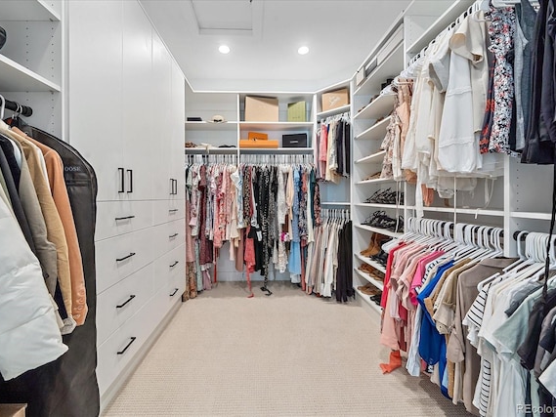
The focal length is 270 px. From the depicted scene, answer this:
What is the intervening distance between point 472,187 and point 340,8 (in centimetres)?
180

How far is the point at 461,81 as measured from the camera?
3.98 ft

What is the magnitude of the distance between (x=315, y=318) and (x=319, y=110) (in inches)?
88.6

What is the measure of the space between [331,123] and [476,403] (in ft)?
7.98

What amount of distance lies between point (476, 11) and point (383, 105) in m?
1.12

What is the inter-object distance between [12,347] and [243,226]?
2.24m

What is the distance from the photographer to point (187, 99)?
324 centimetres

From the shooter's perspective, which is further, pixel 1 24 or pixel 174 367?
pixel 174 367

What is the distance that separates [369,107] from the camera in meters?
2.41

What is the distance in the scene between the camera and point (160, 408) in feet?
4.49

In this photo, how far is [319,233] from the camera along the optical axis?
2942 mm

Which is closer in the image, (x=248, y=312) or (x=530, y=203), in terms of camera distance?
(x=530, y=203)

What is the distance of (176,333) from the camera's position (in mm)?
2107

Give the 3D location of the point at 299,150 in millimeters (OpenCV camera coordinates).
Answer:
(248, -689, 3235)

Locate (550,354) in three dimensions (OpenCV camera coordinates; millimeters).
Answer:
(762, 408, 791)

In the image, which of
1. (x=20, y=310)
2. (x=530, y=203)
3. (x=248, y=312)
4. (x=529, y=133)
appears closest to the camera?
(x=20, y=310)

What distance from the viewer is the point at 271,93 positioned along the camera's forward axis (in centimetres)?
308

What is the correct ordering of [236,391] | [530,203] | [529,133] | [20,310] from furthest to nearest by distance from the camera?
1. [236,391]
2. [530,203]
3. [529,133]
4. [20,310]

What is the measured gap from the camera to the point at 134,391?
1.48 m

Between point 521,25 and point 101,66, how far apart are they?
1787mm

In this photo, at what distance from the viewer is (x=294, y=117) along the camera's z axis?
320 cm

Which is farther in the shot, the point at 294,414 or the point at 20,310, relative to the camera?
the point at 294,414

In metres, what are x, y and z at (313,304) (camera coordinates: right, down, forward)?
(0.35, 0.97, 2.76)
